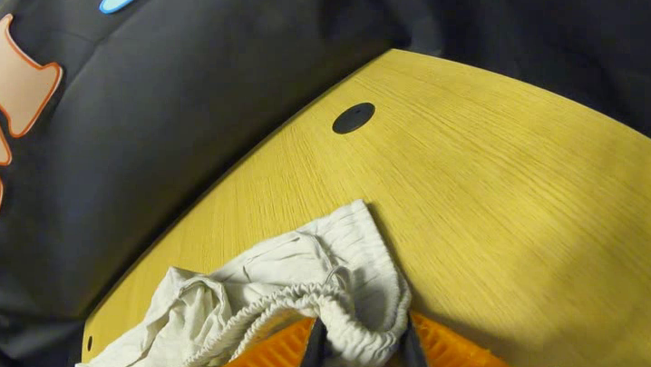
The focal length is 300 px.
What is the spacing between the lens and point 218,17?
1.113 feet

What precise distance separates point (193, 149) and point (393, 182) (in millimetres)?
355

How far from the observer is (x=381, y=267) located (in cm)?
16.2

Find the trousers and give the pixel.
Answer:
(282, 292)

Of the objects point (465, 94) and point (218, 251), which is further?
point (218, 251)

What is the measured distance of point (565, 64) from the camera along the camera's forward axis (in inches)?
13.77

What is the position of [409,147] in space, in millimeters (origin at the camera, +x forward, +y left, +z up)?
(241, -71, 35)

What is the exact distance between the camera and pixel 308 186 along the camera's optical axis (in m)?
0.288

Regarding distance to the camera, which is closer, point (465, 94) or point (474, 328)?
point (474, 328)

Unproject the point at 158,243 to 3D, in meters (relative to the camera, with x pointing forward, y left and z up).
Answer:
(0.472, 0.317, -0.119)

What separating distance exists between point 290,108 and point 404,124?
9.67 inches

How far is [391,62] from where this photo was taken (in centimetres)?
40.1

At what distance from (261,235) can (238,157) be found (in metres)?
0.237

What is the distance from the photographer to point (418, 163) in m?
0.222

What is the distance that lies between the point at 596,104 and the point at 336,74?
47.7cm

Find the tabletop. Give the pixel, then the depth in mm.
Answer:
(545, 228), 130 mm

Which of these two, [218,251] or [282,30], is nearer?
[218,251]

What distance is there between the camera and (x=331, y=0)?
379 millimetres

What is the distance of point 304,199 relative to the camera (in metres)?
0.278
